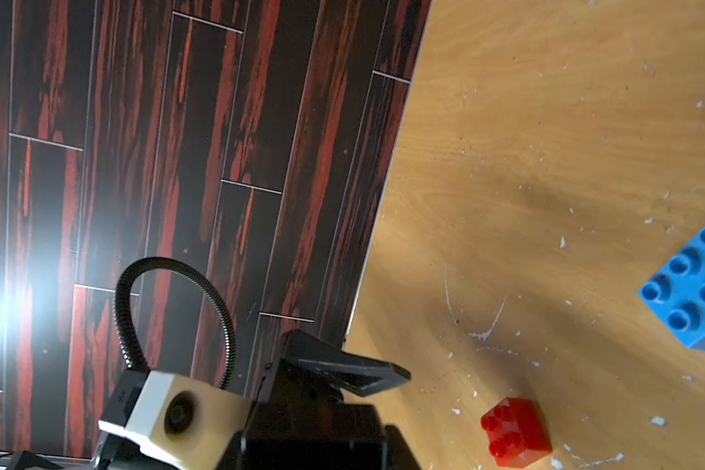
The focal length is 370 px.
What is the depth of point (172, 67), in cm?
61.7
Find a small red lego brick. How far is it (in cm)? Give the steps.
Pixel: (520, 446)
Opposite edges: (489, 442), (540, 423)
Size in pixels = √((540 − 489)² + (442 − 423)²) = 54 px
Physical size ≈ 3.5 cm
Distance from the camera = focal length × physical size / size in pixels = 370 × 3.5 / 54 = 24.0 cm
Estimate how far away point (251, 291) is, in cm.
72.6
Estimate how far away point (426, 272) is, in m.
0.421
